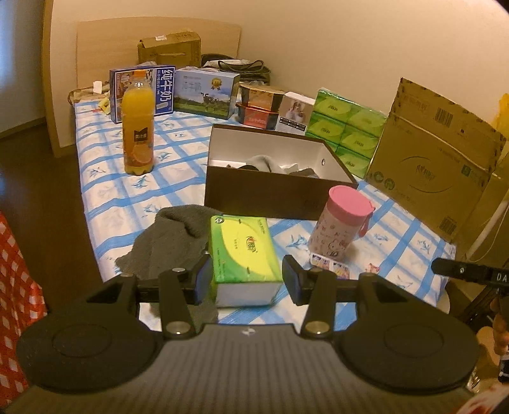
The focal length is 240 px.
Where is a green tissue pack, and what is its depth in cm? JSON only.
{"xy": [248, 278], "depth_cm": 31.1}
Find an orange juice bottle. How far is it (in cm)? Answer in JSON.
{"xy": [138, 101], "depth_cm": 48.9}
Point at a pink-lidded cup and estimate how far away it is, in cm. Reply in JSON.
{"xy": [347, 213], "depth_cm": 38.8}
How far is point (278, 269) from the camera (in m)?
0.33
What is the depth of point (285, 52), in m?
1.47
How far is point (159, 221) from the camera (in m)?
0.41
